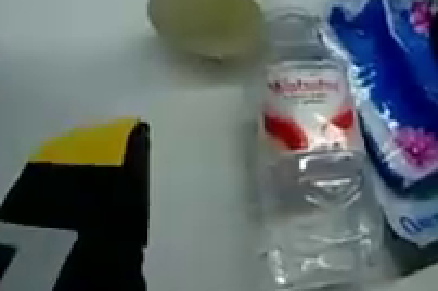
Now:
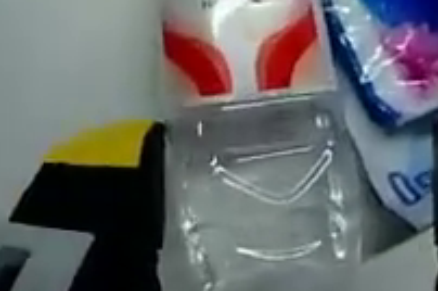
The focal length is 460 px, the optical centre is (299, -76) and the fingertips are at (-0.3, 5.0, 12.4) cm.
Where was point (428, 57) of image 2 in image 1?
[423, 147]
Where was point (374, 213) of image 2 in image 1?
[390, 254]
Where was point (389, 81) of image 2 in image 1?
[398, 160]
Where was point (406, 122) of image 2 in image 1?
[410, 185]
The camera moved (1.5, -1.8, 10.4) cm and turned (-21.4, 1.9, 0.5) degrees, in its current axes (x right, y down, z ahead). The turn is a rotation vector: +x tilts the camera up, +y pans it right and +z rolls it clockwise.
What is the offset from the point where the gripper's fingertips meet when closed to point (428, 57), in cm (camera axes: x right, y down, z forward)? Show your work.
Same point in image 1: (423, 147)
Lens distortion: too large to triangulate
Estimated depth ≈ 16.8 cm
Right of the camera ≈ 5.0 cm
Down from the camera ≈ 5.2 cm
Offset = (right, down, depth) − fingertips = (5.0, 5.2, 16.8) − (-0.3, 5.0, 12.4) = (5.3, 0.2, 4.4) cm
Is that point where the fingertips would close? no
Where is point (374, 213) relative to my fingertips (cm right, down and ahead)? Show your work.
Same point in image 1: (390, 254)
Lens distortion: too large to triangulate
Estimated depth ≈ 15.2 cm
Right of the camera ≈ 2.9 cm
Down from the camera ≈ 11.3 cm
Offset = (right, down, depth) − fingertips = (2.9, 11.3, 15.2) − (-0.3, 5.0, 12.4) = (3.2, 6.3, 2.8) cm
Is that point where the fingertips would close? no
